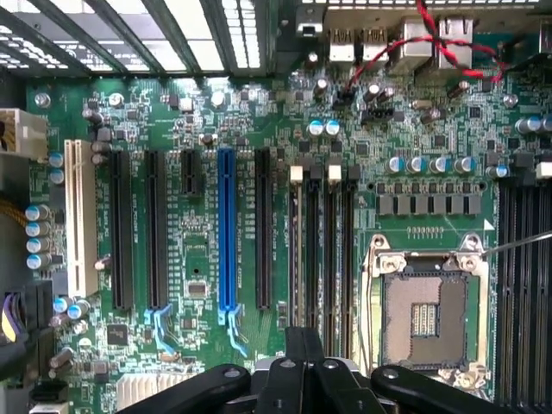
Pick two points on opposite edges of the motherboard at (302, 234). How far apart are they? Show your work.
Physical size ≈ 27.1 cm
Edges: (29, 244), (498, 228)
Apparent size = √((498 - 29)² + (244 - 228)²) = 469 px
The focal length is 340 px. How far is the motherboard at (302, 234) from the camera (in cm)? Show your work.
Depth = focal length × physical size / apparent size = 340 × 27.1 / 469 = 19.6 cm
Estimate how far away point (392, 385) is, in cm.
8.8
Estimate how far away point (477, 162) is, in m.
0.200
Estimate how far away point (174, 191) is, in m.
0.198
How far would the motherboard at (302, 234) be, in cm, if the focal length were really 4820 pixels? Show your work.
Depth = focal length × physical size / apparent size = 4820 × 27.1 / 469 = 278.5 cm
